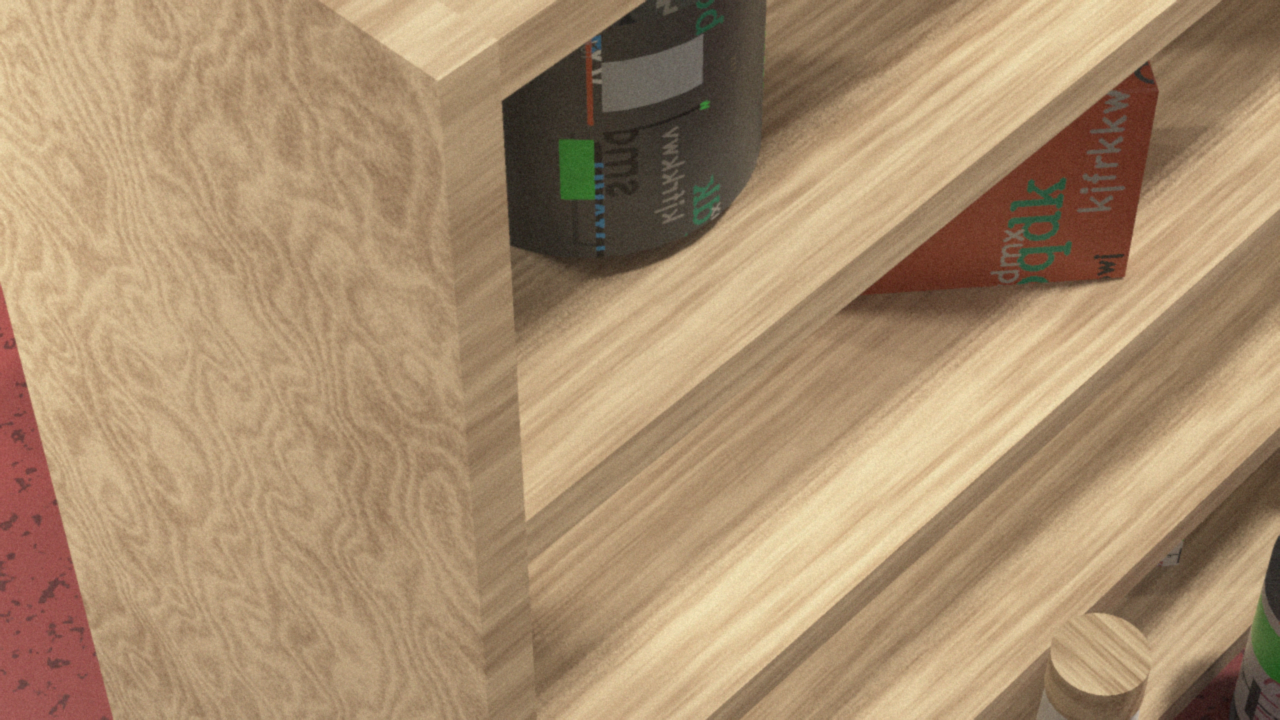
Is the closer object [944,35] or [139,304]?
[139,304]

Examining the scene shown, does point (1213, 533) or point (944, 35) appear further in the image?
point (1213, 533)

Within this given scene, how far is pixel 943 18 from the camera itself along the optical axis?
0.706 m

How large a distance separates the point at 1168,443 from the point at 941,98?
0.322 m

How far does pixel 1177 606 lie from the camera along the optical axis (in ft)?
3.598

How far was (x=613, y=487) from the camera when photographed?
61.9 centimetres

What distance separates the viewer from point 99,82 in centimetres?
58.9

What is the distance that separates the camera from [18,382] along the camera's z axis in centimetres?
119.9

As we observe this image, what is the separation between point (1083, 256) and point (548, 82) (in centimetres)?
27.4

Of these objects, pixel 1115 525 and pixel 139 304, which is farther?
pixel 1115 525

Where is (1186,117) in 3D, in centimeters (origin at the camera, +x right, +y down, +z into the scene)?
(17.5, -7.8, 88.2)

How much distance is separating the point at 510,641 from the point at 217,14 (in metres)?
0.166

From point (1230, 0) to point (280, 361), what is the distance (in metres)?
0.438

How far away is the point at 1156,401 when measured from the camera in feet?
3.233

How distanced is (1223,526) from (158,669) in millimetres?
505

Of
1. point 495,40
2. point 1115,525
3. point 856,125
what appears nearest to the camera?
point 495,40

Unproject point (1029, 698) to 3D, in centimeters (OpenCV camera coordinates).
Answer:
(15.1, 13.1, 106.7)

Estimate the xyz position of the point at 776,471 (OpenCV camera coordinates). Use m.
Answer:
(0.039, 0.032, 0.785)

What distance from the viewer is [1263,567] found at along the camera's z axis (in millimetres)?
1109

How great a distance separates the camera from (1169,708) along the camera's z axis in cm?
106.6

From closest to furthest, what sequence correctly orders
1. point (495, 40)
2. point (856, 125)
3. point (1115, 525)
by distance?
point (495, 40) < point (856, 125) < point (1115, 525)

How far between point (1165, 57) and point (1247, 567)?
286mm

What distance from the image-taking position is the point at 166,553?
726 mm
